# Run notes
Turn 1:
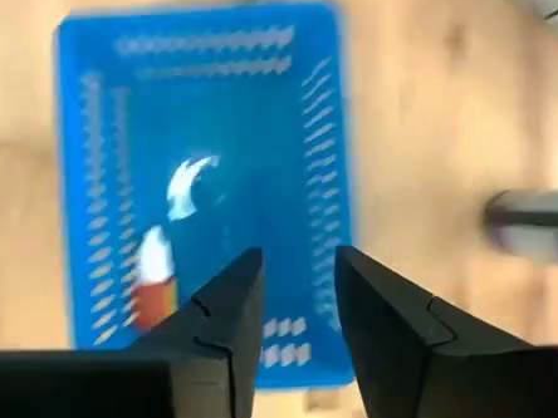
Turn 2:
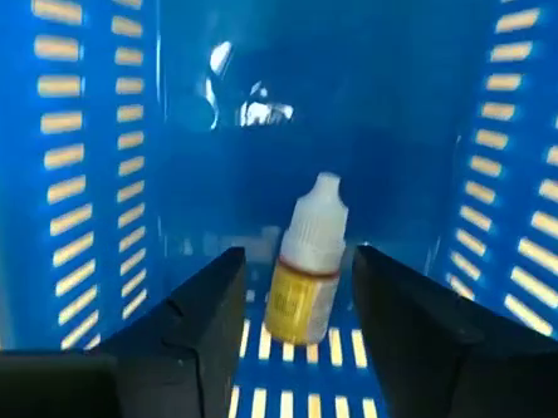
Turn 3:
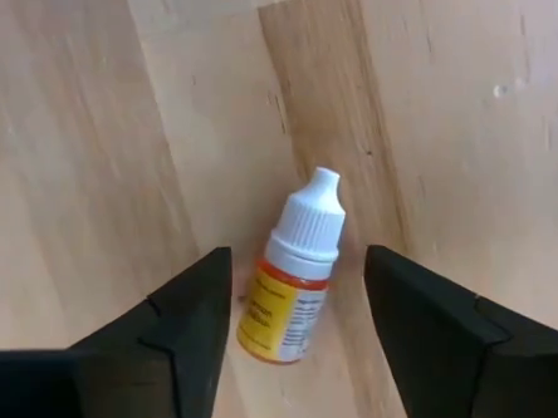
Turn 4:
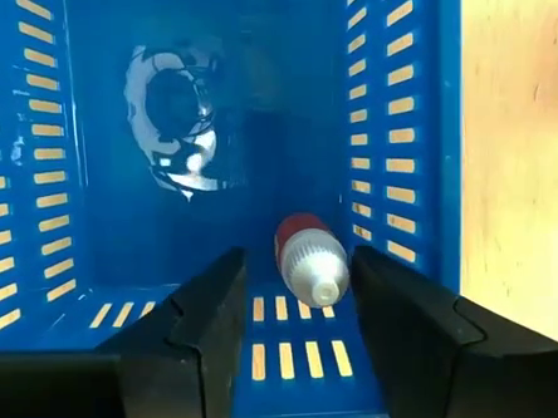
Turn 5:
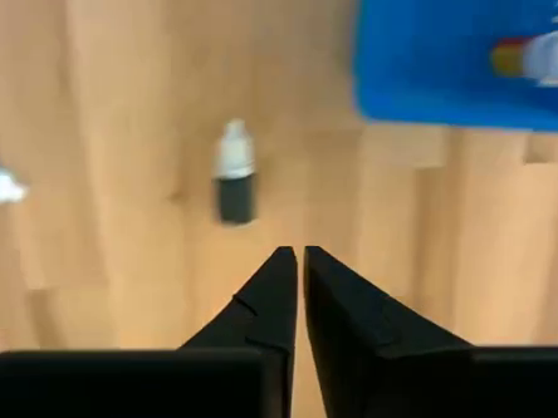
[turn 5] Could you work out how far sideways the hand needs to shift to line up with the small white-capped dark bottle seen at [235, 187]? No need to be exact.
I'd say 26 mm to the left.

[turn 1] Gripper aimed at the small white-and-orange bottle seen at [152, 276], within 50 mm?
No.

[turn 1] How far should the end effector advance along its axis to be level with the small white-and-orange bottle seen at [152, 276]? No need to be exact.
About 77 mm.

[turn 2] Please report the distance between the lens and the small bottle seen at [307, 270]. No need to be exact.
Depth: 112 mm.

